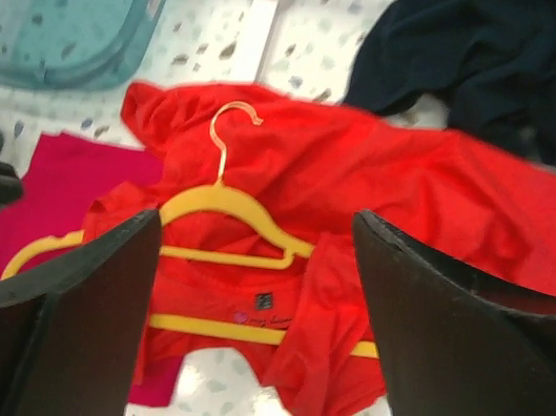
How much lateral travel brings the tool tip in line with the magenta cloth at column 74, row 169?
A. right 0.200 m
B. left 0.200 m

B

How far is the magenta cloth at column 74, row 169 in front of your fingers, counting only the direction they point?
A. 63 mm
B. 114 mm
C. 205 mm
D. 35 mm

C

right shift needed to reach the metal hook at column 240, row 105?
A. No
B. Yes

A

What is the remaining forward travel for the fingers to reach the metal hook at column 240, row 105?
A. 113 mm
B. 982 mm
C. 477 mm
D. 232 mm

D

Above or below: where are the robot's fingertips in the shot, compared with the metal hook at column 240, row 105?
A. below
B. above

A

